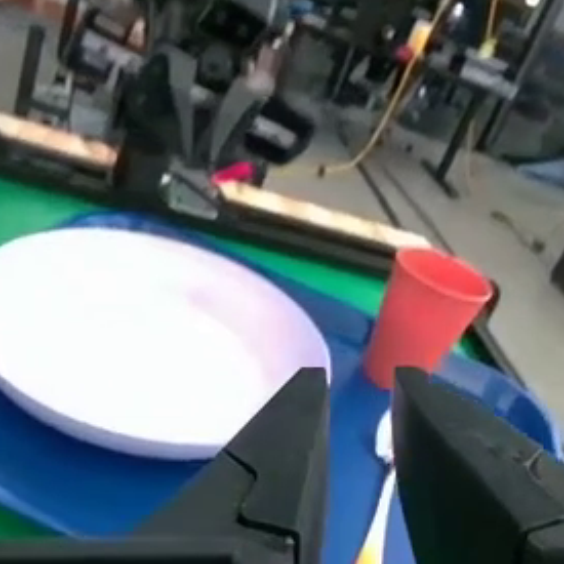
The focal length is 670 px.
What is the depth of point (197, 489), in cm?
6.7
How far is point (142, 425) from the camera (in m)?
0.401
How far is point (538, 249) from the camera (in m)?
4.231
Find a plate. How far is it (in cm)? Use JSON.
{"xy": [138, 337], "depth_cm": 47.9}
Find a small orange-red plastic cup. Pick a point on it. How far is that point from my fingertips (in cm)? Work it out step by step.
Where the fingertips would meet: at (375, 407), depth ≈ 10.9 cm
Small orange-red plastic cup: at (439, 292), depth ≈ 49.4 cm
Forward = object depth - fingertip depth = 49.4 - 10.9 = 38.5 cm
Right of the fingertips ≈ 8.5 cm
Down from the fingertips ≈ -2.0 cm
Total distance = √(forward² + right² + down²) = √(38.5² + 8.5² + (-2.0)²) = 39.5 cm
